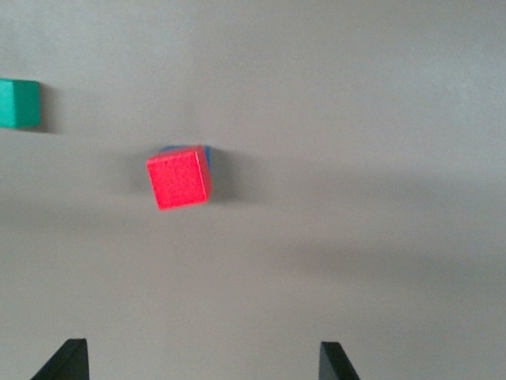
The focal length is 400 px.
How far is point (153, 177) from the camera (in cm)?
36.8
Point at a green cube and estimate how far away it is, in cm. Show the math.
Location: (5, 103)
Edges: (1, 126), (5, 79)
Size in pixels = sqrt((5 - 1)**2 + (126 - 79)**2) = 47 px
Physical size ~ 4.7 cm
Distance = focal length * physical size / size in pixels = 400 * 4.7 / 47 = 40.0 cm
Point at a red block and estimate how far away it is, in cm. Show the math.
Location: (181, 178)
Edges: (174, 150), (184, 205)
Size in pixels = sqrt((184 - 174)**2 + (205 - 150)**2) = 56 px
Physical size ~ 5.3 cm
Distance = focal length * physical size / size in pixels = 400 * 5.3 / 56 = 37.9 cm
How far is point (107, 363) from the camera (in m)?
0.535
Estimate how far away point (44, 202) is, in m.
0.475
